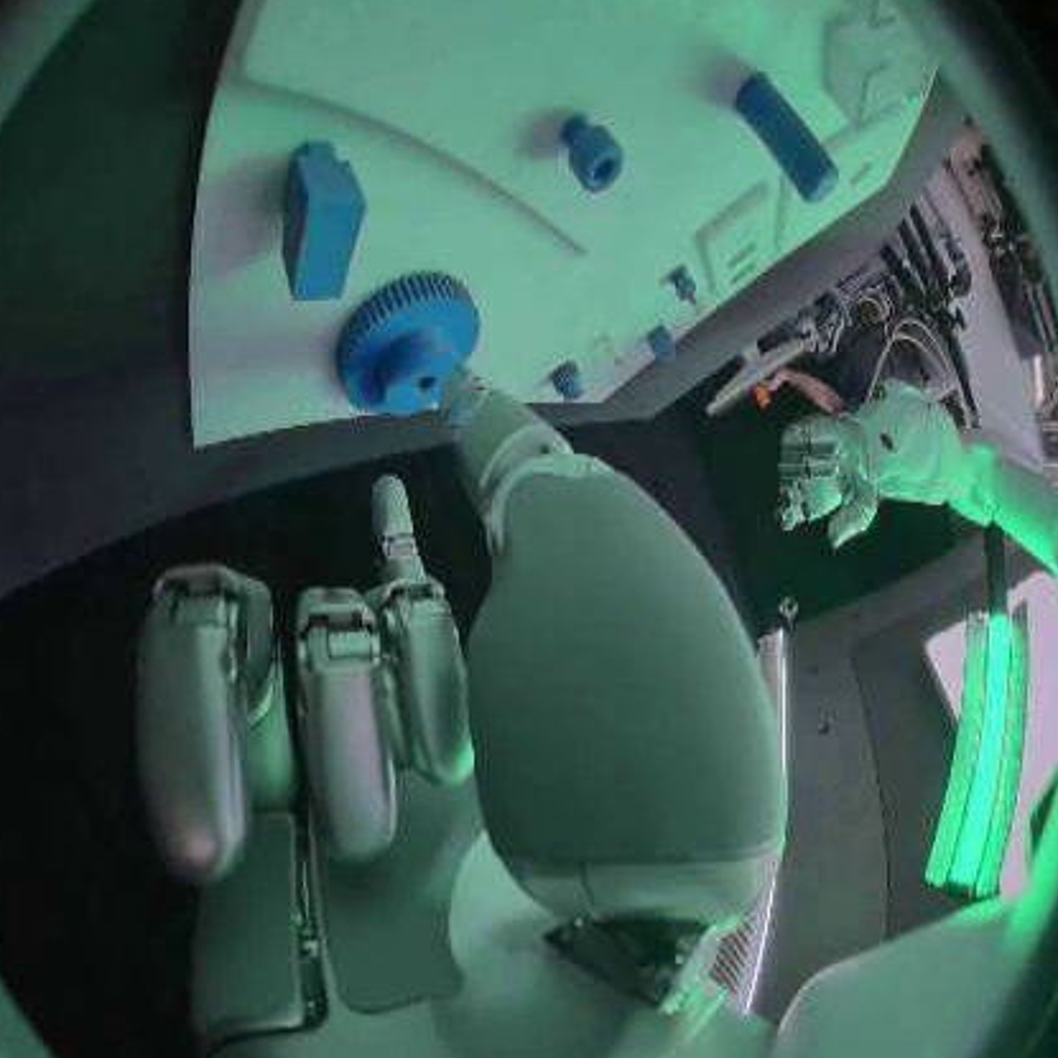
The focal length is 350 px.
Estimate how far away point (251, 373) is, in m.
0.100
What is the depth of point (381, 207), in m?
0.074
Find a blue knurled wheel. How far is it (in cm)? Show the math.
Pixel: (401, 350)
Edge pixels: (360, 406), (450, 279)
Apparent size = √((450 - 360)² + (406 - 279)²) = 156 px
Real size ≈ 5.5 cm
Depth = focal length · real size / apparent size = 350 · 5.5 / 156 = 12.3 cm
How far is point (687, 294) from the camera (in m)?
0.178
